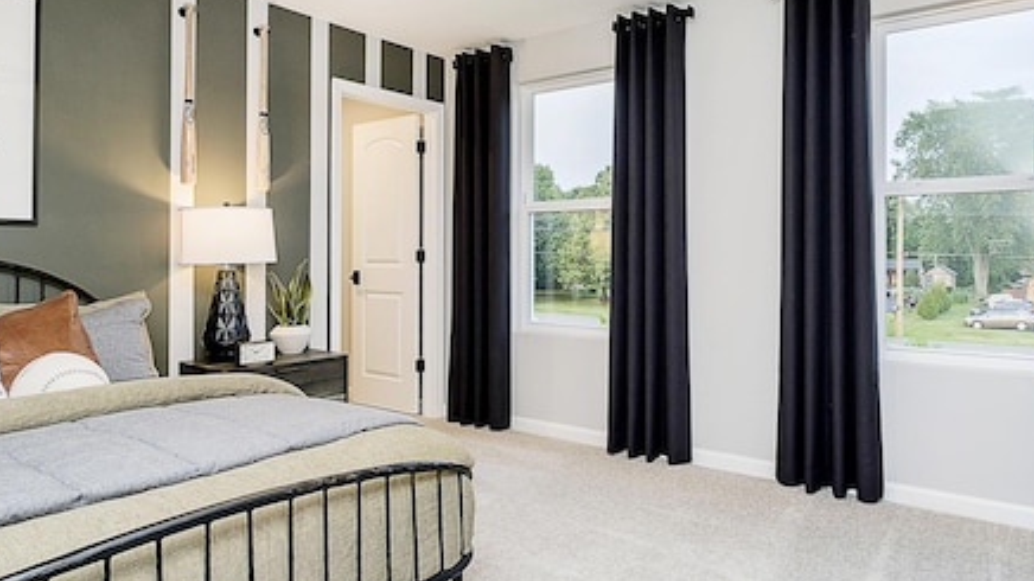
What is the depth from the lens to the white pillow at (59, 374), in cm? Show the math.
Edges: (7, 389), (108, 376)
True span parallel to the image plane ≈ 32.8 cm
Span in pixels = √((108 − 7)² + (389 − 376)²) = 102 px
Focal length ≈ 740 px
Distance = focal length × true span ÷ span in pixels = 740 × 32.8 ÷ 102 = 238.0 cm
